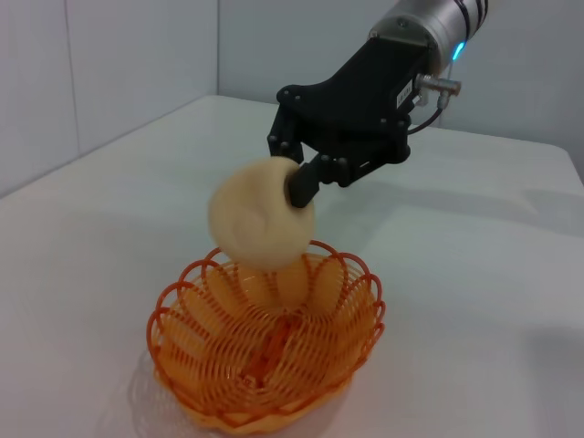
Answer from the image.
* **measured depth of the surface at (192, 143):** 71 cm
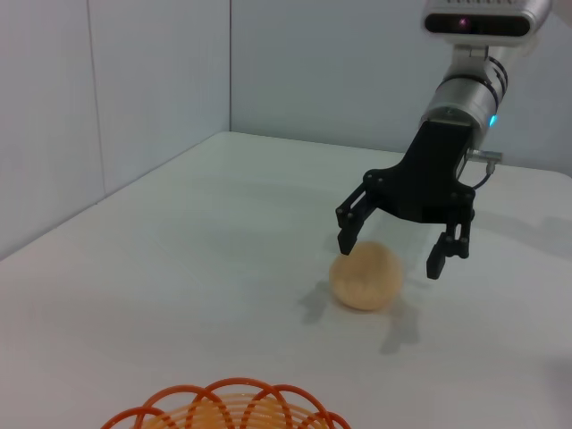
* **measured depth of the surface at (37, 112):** 52 cm
